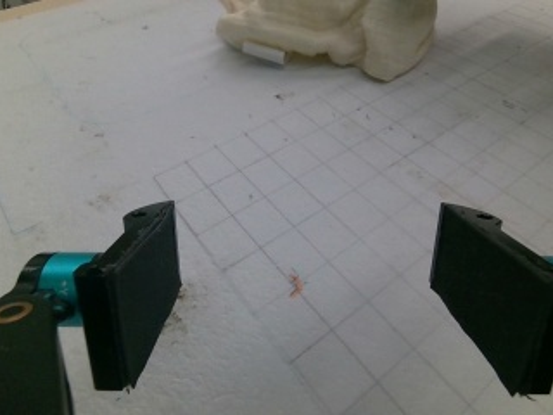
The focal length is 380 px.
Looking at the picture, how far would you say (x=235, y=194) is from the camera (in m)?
0.19

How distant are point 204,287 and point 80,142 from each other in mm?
128

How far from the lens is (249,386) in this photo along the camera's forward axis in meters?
0.13

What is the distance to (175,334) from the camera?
145 mm

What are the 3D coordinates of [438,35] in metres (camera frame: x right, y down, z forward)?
(0.130, -0.139, 0.303)

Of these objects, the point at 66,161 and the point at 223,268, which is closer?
the point at 223,268

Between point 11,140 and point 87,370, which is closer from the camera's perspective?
point 87,370

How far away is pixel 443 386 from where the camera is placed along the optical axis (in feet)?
0.44

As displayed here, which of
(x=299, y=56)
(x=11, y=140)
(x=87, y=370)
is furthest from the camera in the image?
(x=299, y=56)

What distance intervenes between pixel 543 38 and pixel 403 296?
0.27 m

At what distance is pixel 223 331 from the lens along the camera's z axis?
0.15 meters

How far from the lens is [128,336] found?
7.2cm

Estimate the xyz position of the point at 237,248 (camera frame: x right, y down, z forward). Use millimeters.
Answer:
(-18, 18, 171)

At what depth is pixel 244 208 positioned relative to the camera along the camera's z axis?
18.6 cm

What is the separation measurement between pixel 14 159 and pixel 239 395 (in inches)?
7.18

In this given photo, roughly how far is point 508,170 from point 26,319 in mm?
223

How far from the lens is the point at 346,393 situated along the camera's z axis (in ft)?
0.43

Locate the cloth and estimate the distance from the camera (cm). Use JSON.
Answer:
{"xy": [336, 28], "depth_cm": 25.6}
